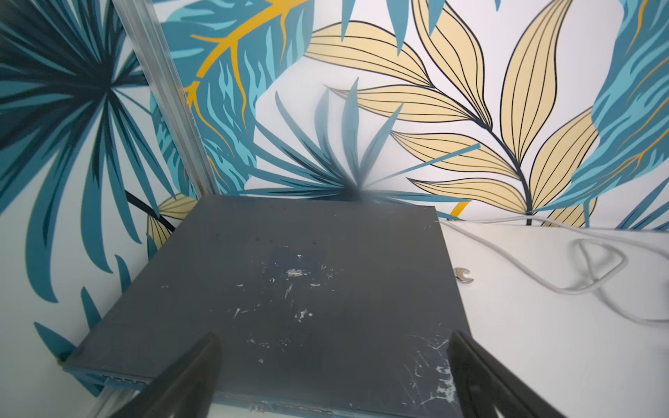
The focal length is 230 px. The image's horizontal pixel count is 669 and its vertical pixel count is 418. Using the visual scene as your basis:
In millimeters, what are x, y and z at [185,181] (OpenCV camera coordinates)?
(-287, -47, 454)

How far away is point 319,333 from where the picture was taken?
264 mm

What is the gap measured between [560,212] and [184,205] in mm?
734

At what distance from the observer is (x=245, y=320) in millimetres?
278

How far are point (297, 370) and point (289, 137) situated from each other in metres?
0.335

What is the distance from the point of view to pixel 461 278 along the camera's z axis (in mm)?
364

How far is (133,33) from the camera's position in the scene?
0.329 meters

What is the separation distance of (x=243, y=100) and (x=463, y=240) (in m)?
0.454

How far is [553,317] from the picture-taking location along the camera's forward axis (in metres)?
0.318

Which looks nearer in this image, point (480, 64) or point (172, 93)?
point (480, 64)

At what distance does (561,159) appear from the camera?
40.4cm

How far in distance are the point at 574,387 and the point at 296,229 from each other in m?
0.381

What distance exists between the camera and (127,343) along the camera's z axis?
0.263 metres

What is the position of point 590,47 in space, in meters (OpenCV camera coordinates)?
(0.350, -0.205, 0.319)

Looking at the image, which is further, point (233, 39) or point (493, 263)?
point (493, 263)

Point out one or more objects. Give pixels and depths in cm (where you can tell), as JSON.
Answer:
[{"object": "dark network switch", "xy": [290, 289], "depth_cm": 30.5}, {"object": "small wrench", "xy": [462, 275]}]

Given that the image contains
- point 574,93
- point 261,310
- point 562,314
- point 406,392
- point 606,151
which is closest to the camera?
point 406,392

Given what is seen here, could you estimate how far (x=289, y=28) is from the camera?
0.335 meters
